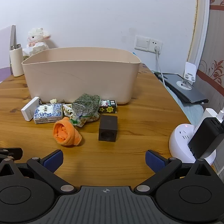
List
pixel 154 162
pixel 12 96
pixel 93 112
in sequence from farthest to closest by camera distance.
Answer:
pixel 12 96 > pixel 93 112 > pixel 154 162

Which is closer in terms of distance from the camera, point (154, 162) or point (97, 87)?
point (154, 162)

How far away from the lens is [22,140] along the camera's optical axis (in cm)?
20.6

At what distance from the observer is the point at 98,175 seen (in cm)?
17.7

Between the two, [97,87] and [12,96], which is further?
[12,96]

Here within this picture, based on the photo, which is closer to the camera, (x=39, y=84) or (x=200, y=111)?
(x=39, y=84)

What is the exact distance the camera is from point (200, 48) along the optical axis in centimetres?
63.6

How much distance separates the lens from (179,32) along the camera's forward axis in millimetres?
628

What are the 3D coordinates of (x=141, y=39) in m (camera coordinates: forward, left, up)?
(0.671, -0.179, 0.437)

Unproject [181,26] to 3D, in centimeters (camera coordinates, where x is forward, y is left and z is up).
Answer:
(59.7, -44.6, 55.9)

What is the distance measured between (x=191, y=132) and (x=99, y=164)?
0.20 meters

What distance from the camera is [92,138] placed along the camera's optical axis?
9.31 inches

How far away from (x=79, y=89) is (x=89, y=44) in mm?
533

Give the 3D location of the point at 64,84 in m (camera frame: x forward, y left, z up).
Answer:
(0.272, 0.107, 0.065)

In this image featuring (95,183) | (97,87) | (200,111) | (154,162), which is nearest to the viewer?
(154,162)

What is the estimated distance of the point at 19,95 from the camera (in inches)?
13.40

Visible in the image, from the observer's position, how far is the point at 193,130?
0.24 metres

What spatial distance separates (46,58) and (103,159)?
1.263 ft

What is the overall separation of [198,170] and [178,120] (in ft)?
0.88

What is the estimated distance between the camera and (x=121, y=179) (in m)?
0.17

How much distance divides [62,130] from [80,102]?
69mm

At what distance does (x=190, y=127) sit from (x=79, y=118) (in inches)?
9.19

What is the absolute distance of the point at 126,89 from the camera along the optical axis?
299 mm
